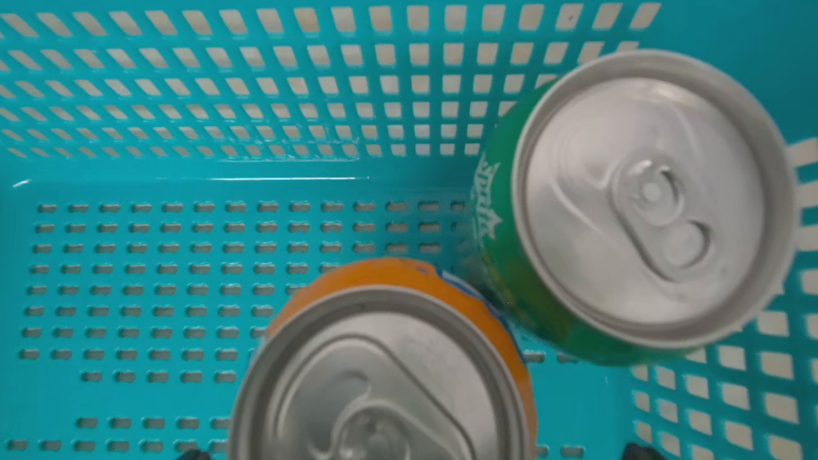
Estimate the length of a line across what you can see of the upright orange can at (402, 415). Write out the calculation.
Real size ≈ 5.6 cm
Opposite edges: (233, 415), (534, 415)
Size in pixels = 534 − 233 = 301 px
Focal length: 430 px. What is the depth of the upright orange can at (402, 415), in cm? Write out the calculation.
Distance = focal length × real size ÷ size in pixels = 430 × 5.6 ÷ 301 = 8.0 cm
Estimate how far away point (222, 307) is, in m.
0.200
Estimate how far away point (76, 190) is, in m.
0.208
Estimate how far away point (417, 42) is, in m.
0.135
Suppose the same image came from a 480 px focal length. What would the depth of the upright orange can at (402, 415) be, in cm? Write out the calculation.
Distance = focal length × real size ÷ size in pixels = 480 × 5.6 ÷ 301 = 8.9 cm
